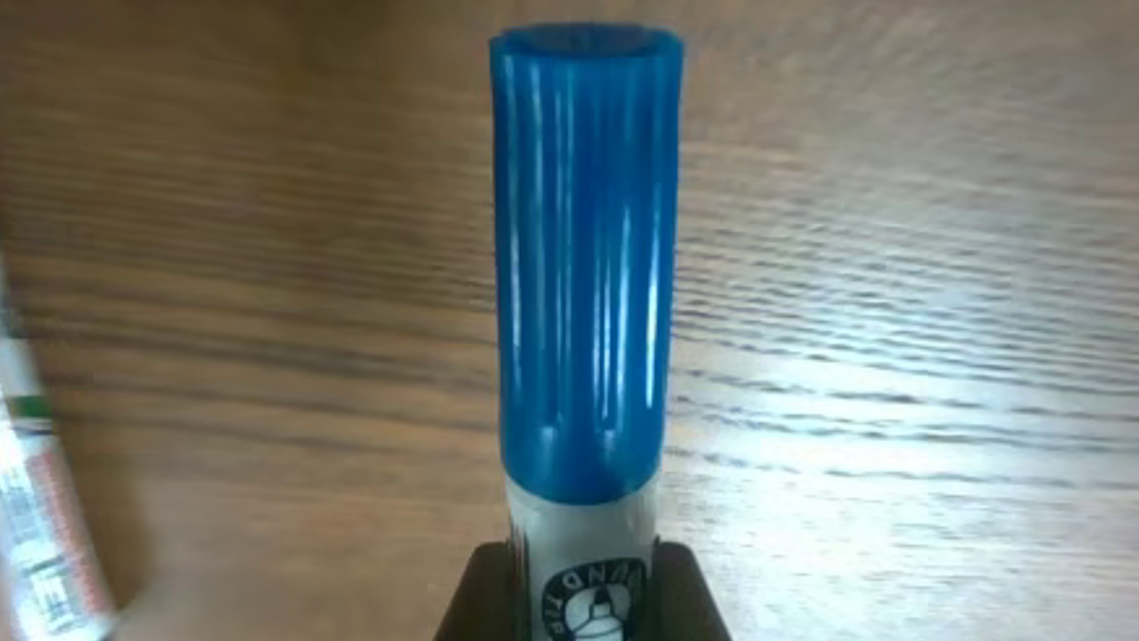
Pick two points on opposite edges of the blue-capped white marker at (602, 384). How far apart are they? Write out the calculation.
Physical size ≈ 1.4 cm
Opposite edges: (501, 384), (665, 384)
Apparent size = 665 - 501 = 164 px
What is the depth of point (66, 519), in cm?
17.6
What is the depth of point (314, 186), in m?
0.151
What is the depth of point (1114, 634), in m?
0.217
